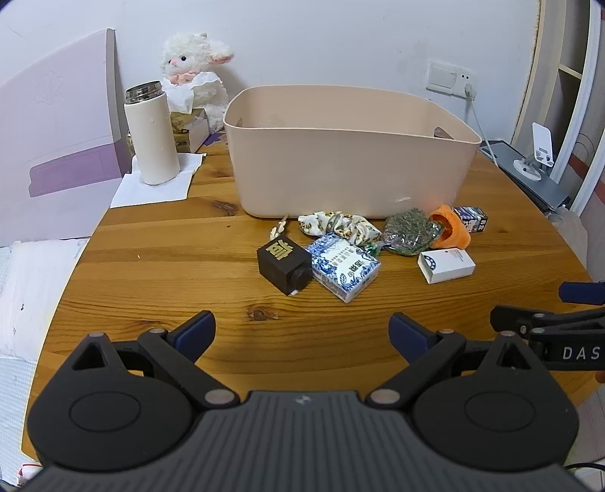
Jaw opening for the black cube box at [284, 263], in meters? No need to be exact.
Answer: ~0.05 m
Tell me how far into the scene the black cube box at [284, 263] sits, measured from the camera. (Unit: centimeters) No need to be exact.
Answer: ~24 cm
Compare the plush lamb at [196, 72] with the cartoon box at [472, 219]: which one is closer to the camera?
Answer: The cartoon box
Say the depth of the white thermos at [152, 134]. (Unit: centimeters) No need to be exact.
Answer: ~33 cm
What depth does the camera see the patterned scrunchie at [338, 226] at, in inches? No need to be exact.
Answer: ~11 in
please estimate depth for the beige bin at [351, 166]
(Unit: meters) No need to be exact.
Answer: ~0.27 m
